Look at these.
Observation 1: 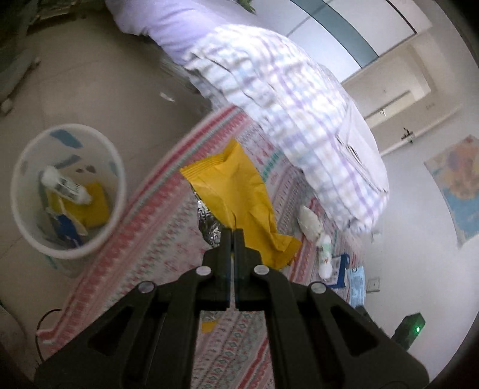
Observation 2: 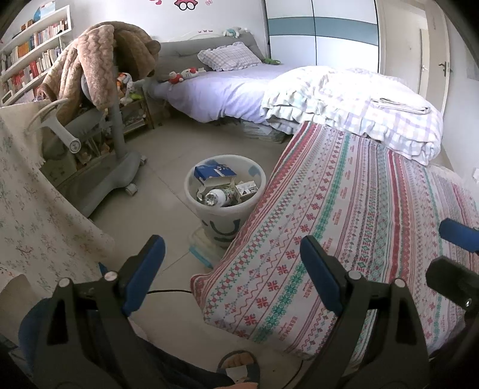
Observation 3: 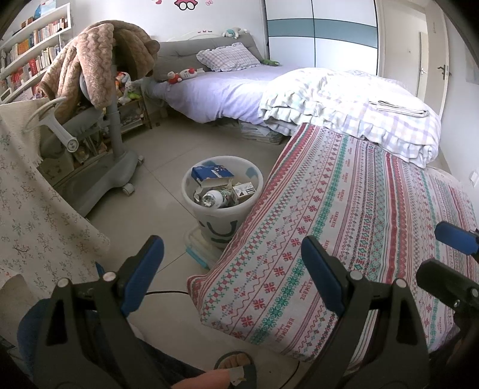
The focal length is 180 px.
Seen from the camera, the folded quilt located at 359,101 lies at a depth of 41 cm.
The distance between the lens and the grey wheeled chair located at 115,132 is 83 cm.
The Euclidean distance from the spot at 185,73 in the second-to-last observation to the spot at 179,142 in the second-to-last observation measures 54 cm.
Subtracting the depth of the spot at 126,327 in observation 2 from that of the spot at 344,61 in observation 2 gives 150 cm.
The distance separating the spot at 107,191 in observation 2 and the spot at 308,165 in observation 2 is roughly 92 cm.
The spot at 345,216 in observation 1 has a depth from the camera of 40 cm.
